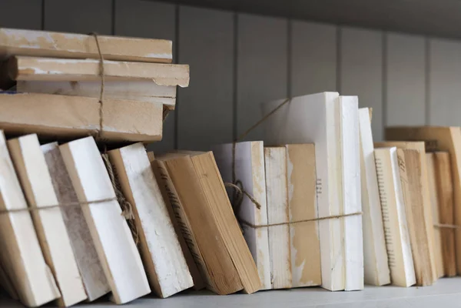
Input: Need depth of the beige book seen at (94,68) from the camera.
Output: Estimated at 86.7 centimetres.
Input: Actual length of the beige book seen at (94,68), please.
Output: Somewhere around 18.5 centimetres.
